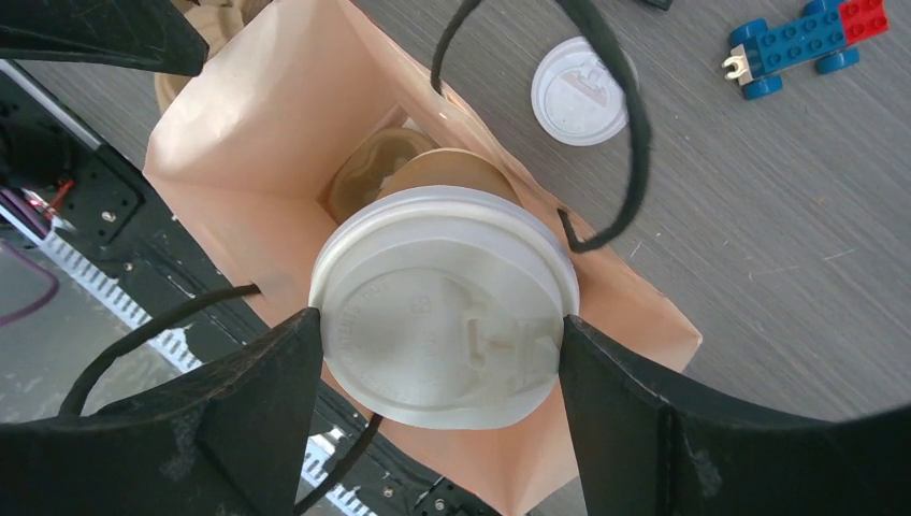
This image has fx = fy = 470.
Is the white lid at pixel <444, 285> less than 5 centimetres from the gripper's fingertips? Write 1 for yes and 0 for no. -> 1
